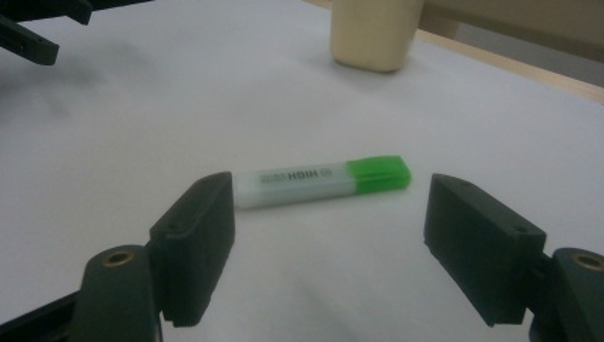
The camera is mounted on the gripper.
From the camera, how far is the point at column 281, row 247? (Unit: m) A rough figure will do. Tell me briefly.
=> Roughly 0.18 meters from the viewpoint.
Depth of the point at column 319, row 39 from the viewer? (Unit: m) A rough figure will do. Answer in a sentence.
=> It's about 0.40 meters away.
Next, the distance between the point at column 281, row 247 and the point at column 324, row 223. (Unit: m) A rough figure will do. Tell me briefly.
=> Estimated: 0.03 meters.
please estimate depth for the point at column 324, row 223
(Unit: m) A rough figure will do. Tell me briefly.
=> Roughly 0.20 meters.
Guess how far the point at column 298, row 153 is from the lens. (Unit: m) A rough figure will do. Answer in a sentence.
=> Its depth is about 0.25 meters.
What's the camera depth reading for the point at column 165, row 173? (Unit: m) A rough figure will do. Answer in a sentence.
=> The depth is 0.23 meters.
